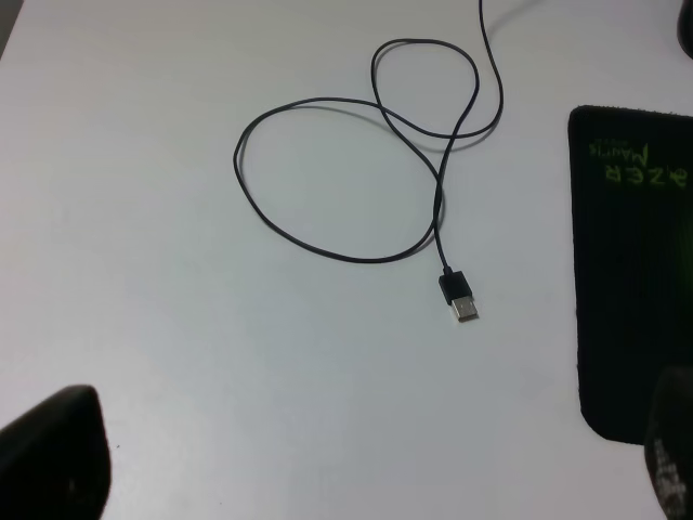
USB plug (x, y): (461, 295)
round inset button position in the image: No round inset button in view.
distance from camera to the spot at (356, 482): 0.331 m.
